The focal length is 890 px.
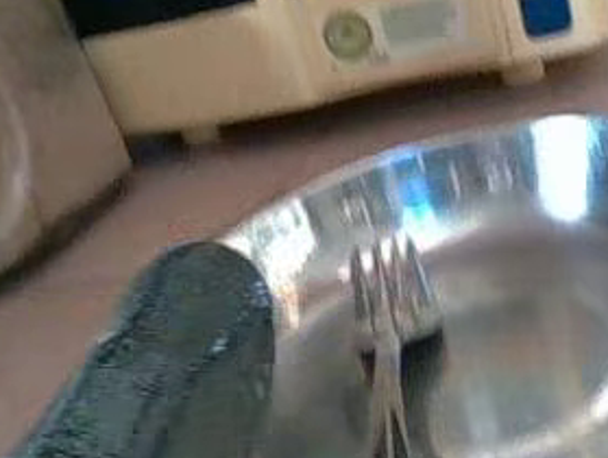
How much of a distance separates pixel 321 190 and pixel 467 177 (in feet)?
0.14

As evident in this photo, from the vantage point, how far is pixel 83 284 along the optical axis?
1.091 feet

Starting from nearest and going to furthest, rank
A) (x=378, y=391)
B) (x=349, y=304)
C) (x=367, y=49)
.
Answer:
(x=378, y=391), (x=349, y=304), (x=367, y=49)

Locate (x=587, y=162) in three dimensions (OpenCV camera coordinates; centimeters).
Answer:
(8.0, -1.9, 23.9)

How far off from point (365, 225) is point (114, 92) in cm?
17.9

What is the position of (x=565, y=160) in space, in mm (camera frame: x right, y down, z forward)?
(75, -20, 243)

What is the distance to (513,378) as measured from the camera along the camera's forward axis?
206 mm

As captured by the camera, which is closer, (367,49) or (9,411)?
(9,411)

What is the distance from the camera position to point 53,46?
1.180 ft

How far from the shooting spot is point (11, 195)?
1.104 ft

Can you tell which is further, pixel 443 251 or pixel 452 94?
pixel 452 94

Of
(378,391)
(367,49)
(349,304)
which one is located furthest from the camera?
(367,49)

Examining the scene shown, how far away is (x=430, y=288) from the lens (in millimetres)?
244

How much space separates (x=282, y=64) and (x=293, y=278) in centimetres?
14.2

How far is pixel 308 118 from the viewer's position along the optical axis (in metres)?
0.41

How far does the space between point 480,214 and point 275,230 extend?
0.195ft

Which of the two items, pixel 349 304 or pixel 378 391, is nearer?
pixel 378 391

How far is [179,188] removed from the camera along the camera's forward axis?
386 millimetres

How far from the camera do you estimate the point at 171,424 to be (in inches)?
2.79

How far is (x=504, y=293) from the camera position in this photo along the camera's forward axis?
0.765ft

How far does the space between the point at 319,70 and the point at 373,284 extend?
140 mm

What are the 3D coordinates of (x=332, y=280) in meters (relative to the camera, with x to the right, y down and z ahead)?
(0.009, 0.015, 0.252)

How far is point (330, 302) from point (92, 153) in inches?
6.38
